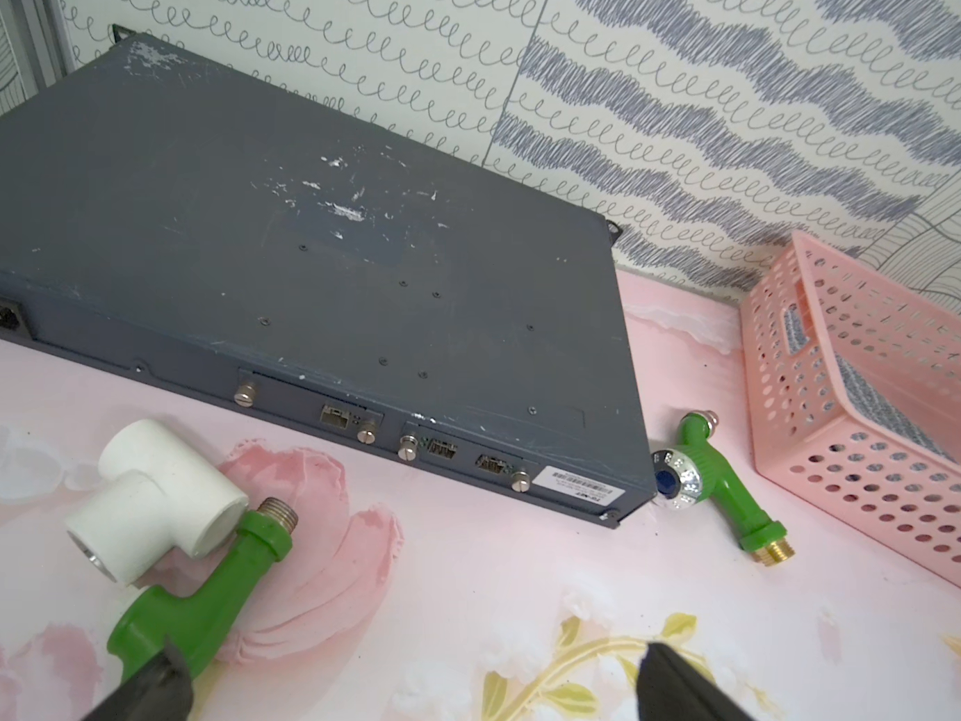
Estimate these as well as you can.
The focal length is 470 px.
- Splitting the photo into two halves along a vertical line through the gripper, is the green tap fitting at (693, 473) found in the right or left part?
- Right.
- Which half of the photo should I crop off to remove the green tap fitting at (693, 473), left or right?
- Right.
